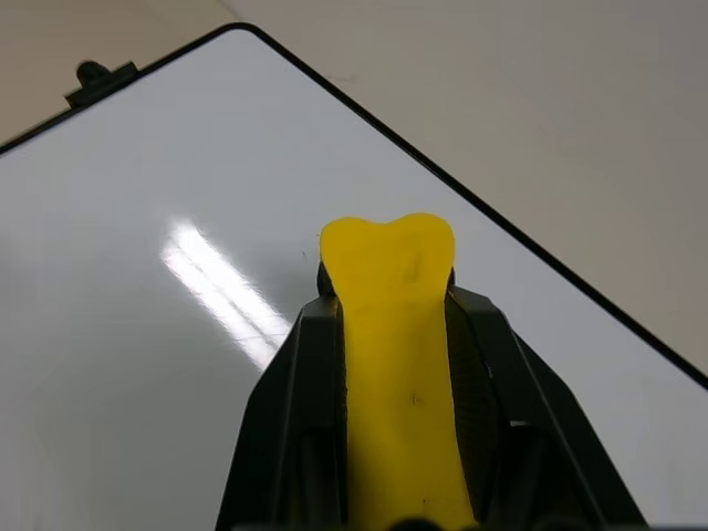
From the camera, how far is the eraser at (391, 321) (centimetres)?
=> 9.5 cm.
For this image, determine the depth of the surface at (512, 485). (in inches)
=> 2.6 in.
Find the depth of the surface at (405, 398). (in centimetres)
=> 8.6 cm.
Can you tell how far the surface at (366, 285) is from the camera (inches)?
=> 3.9 in.
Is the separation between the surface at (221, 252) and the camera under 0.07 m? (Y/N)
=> N.
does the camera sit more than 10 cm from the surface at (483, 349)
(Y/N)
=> N.
